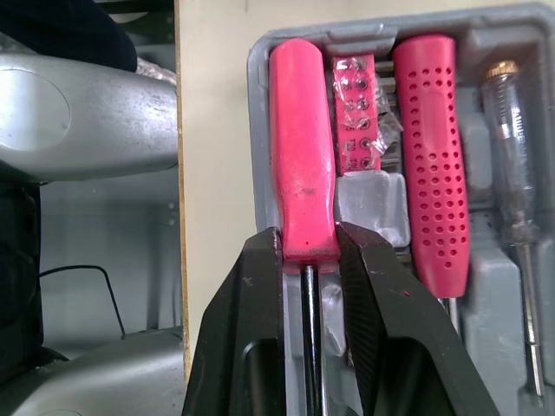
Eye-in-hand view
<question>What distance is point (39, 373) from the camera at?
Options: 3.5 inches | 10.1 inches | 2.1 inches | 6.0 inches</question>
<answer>10.1 inches</answer>
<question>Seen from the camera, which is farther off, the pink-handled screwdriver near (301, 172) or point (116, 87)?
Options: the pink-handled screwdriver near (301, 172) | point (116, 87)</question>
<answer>point (116, 87)</answer>
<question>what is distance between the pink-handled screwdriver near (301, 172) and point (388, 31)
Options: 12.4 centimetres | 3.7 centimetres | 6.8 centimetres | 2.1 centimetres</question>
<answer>6.8 centimetres</answer>
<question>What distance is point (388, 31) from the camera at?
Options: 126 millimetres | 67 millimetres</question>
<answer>126 millimetres</answer>
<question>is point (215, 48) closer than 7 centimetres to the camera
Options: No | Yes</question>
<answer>No</answer>
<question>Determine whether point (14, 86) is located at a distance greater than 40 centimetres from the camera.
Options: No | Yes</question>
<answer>No</answer>
